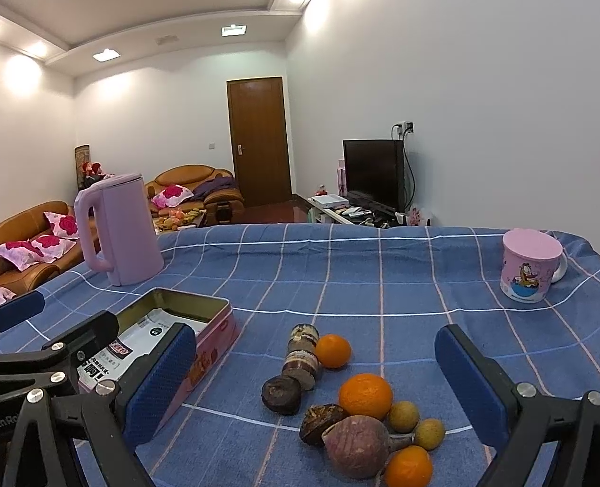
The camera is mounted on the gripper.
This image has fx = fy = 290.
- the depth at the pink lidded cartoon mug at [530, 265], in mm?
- About 306 millimeters.
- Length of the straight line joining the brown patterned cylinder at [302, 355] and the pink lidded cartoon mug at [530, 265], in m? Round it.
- About 0.32 meters.
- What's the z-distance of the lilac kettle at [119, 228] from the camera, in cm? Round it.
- About 49 centimeters.
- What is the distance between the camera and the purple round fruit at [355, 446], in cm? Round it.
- About 15 centimeters.
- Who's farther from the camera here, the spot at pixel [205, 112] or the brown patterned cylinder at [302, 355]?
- The spot at pixel [205, 112].
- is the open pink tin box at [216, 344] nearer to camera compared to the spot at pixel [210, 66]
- Yes.
